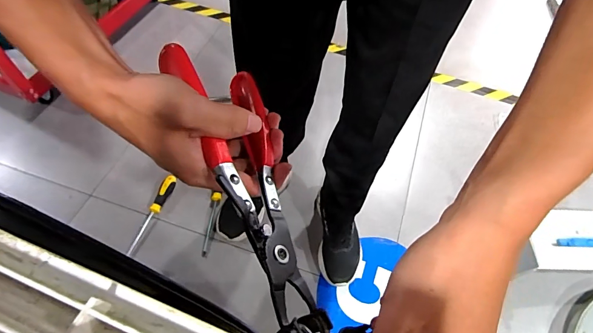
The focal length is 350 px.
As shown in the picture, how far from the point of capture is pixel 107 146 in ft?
3.630

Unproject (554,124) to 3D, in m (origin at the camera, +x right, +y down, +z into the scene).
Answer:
(0.126, -0.020, 0.163)

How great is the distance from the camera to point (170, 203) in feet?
3.149

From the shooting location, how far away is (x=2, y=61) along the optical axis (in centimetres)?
102.6

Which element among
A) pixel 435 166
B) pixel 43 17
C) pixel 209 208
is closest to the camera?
pixel 43 17

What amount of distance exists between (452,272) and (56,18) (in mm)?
263

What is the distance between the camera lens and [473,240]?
163 mm

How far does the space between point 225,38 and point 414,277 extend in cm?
137.9

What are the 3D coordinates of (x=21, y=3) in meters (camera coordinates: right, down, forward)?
(-0.157, -0.093, 0.211)

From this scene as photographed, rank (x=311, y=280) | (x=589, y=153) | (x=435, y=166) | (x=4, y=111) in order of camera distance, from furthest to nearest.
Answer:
(x=4, y=111)
(x=435, y=166)
(x=311, y=280)
(x=589, y=153)

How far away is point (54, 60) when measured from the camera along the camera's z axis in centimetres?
21.2

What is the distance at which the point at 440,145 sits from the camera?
1.117m

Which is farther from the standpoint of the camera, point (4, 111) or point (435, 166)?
point (4, 111)

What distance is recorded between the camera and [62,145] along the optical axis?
114.7 cm

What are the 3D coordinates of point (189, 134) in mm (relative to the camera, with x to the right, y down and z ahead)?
(-66, -20, 222)

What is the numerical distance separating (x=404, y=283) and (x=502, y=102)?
1.296 m

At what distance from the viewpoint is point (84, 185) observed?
1.059 metres

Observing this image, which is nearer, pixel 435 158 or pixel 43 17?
pixel 43 17

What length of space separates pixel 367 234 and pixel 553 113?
2.673 ft

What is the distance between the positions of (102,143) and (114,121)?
1.031 meters

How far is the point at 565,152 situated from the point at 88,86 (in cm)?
25.7

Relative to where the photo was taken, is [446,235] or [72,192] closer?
[446,235]

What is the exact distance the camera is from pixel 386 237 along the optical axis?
3.060 ft
